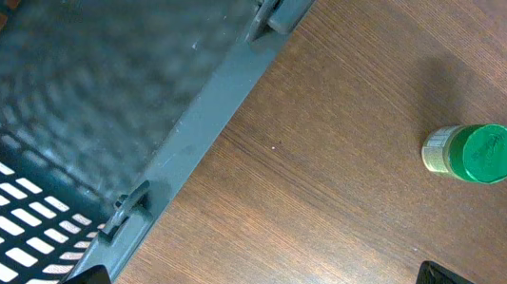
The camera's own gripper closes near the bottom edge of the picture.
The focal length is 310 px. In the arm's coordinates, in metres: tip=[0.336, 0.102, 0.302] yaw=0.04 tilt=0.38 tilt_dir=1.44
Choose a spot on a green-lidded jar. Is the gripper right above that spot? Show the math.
Green-lidded jar: at (469, 152)
Going straight down, the gripper lands at: (249, 178)
Offset right in the image ≈ 0.240 m
Offset up in the image ≈ 0.038 m
Image right, in the arm's axes = (cos(yaw), sin(yaw)) = (cos(0.04), sin(0.04)) = (0.999, 0.040)
Image up, in the arm's axes = (-sin(yaw), cos(yaw)) = (-0.040, 0.999)
Move = offset right × image right + offset up × image up = 0.240 × (0.999, 0.040) + 0.038 × (-0.040, 0.999) = (0.238, 0.048) m
New position = tip + move = (0.336, 0.102) + (0.238, 0.048) = (0.574, 0.150) m
Length of the move = √(0.238² + 0.048²) = 0.243 m
Lined up (within 0.02 m)? 0.243 ≥ 0.02, so no
